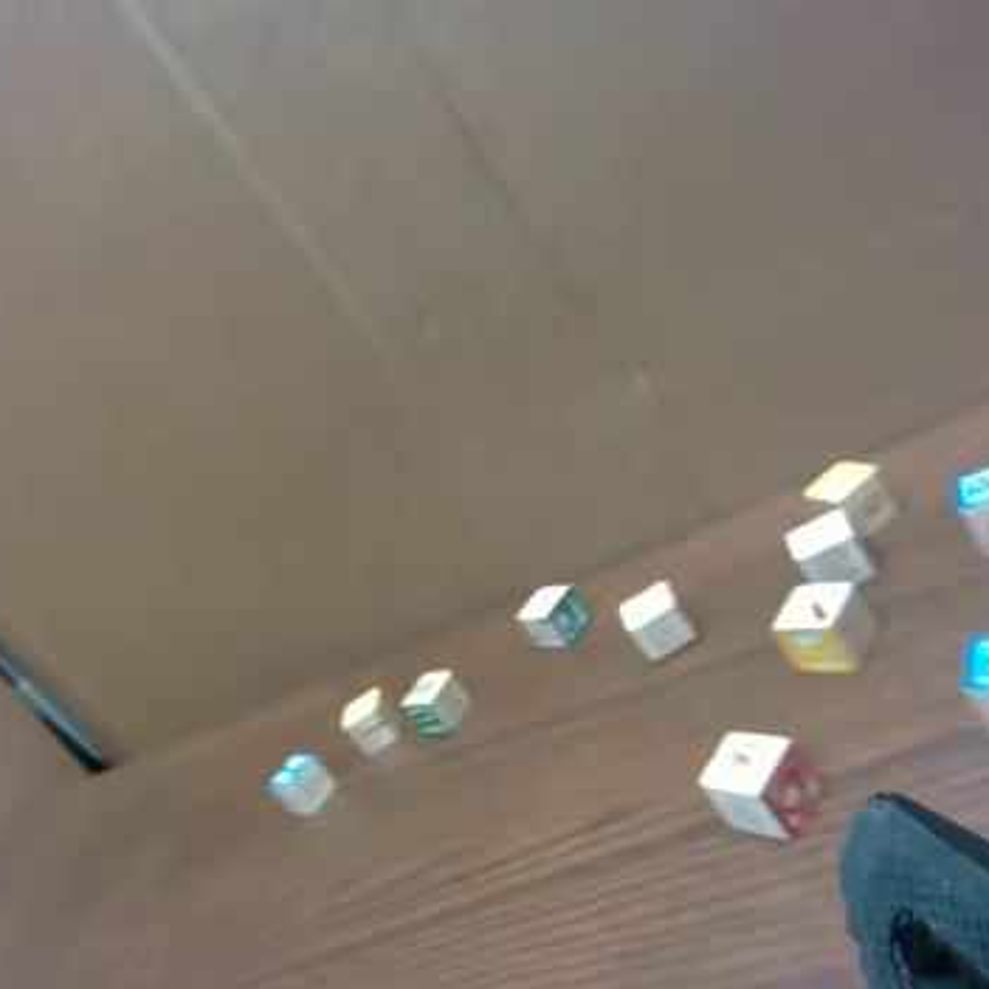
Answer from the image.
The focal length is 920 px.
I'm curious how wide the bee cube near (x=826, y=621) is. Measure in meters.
0.046m.
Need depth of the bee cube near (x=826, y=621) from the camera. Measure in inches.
16.4in.
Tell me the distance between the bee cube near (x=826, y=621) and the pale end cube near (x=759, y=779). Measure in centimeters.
9.1cm.
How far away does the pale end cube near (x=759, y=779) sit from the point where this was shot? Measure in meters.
0.365m.
